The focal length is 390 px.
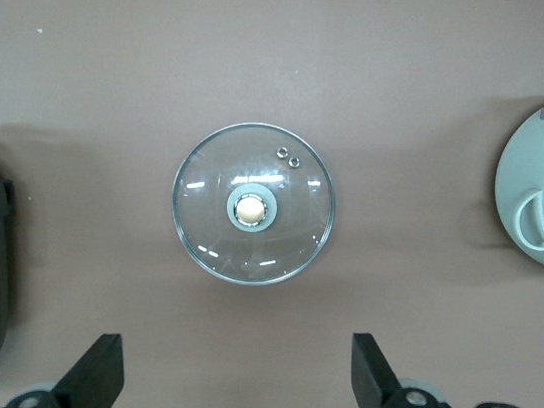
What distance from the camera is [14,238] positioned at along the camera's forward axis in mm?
579

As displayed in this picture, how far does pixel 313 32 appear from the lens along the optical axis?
53.9 cm

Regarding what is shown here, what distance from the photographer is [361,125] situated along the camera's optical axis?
0.556m

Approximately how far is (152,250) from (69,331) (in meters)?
0.185

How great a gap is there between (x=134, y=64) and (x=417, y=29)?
0.401 m

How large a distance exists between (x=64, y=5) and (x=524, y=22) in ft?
2.116

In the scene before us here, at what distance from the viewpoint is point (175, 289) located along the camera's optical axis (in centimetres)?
58.7

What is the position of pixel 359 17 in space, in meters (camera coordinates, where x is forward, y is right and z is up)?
(0.537, 0.122, 0.260)

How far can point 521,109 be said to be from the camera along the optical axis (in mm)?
551

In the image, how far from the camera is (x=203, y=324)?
1.948 ft

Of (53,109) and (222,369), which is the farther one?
(222,369)

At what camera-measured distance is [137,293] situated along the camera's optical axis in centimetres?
58.8

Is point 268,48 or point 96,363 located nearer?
point 96,363

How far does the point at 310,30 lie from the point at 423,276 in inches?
15.42

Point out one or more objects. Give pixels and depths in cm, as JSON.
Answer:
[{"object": "lid", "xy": [253, 203], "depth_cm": 52.8}]

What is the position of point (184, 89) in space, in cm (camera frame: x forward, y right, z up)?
(55.0, -12.6, 16.3)

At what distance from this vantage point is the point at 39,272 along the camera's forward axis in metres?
0.585
